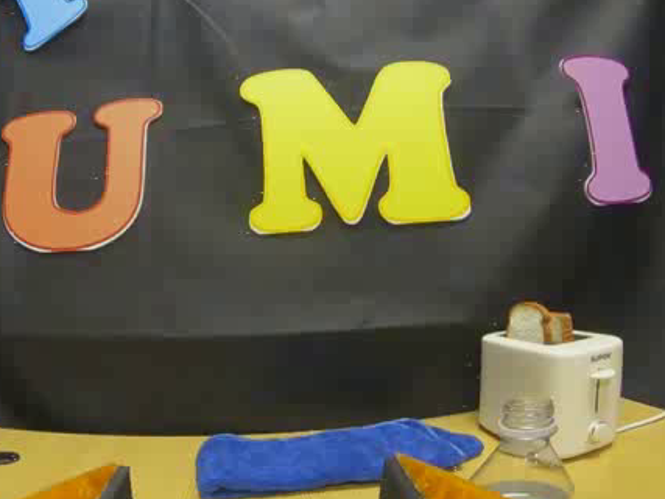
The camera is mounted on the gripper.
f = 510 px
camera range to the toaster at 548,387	50.4 centimeters
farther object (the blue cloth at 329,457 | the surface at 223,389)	the surface at 223,389
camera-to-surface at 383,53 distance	77.3 centimeters
